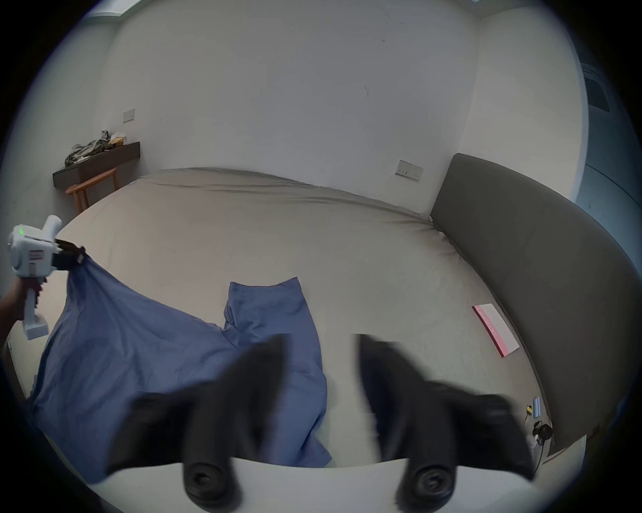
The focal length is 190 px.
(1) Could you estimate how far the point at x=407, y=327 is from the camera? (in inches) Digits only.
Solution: 15
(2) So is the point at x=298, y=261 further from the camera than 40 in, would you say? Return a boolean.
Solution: False
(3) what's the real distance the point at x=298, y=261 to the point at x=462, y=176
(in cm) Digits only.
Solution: 105
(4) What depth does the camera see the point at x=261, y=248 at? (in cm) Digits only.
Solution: 51
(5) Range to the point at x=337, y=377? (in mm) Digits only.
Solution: 278
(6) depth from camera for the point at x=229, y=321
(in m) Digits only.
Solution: 0.30
